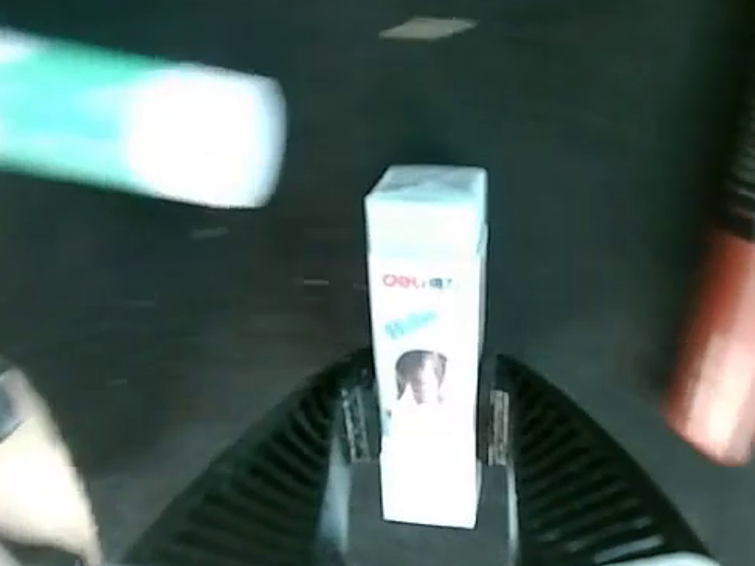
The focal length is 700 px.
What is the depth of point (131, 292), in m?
0.16
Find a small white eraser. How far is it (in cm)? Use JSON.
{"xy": [427, 210], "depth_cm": 11.1}
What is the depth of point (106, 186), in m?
0.15
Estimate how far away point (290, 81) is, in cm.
13.0
